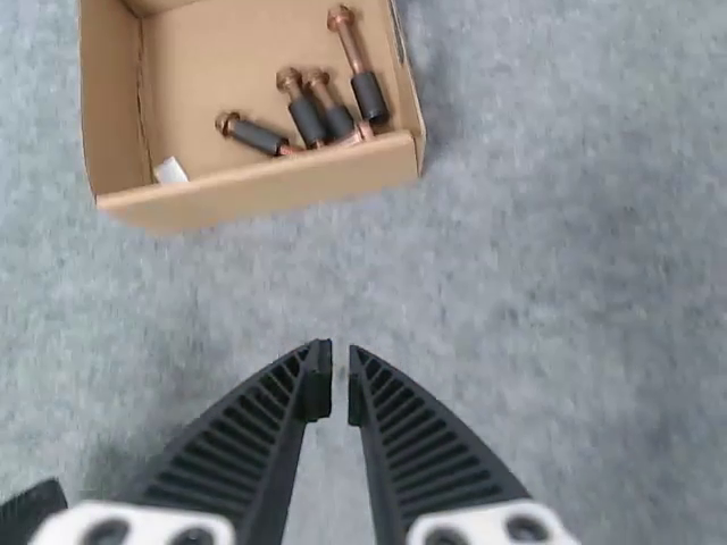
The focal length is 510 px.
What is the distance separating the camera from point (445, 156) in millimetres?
340

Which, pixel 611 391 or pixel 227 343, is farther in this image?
pixel 227 343

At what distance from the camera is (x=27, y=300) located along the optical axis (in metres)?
0.354

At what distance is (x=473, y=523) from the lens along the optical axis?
0.075m

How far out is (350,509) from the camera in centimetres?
30.6

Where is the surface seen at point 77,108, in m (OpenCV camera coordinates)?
(-0.219, -0.122, 0.379)

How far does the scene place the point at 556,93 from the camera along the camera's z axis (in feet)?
1.111

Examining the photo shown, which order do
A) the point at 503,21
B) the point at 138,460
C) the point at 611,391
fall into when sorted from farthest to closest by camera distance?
the point at 503,21 → the point at 138,460 → the point at 611,391

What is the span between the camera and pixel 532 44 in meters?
0.347

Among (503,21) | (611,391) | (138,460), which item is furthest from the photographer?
(503,21)

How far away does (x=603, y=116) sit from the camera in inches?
13.05

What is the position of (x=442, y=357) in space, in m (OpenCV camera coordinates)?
(0.042, 0.052, 0.315)

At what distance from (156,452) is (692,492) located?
1.044 feet

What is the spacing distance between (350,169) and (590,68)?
17.9cm

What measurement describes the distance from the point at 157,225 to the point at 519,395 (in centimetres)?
24.9

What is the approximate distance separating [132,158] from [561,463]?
0.332 m

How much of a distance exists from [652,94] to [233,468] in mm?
349

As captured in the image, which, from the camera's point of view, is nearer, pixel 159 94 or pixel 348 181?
pixel 348 181

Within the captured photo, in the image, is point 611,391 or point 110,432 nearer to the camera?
point 611,391

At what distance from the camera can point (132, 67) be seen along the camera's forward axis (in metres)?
0.367

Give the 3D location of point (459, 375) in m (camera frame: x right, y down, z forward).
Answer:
(0.052, 0.062, 0.312)

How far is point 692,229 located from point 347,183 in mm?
212

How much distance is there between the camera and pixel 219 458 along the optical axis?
0.295 feet
